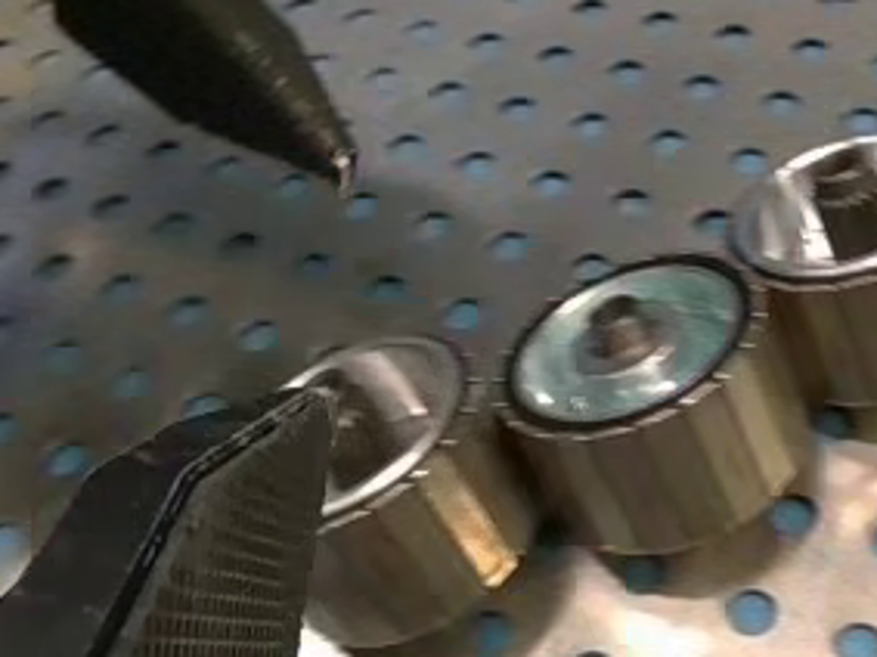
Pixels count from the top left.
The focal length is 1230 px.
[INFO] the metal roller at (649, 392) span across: 34 millimeters
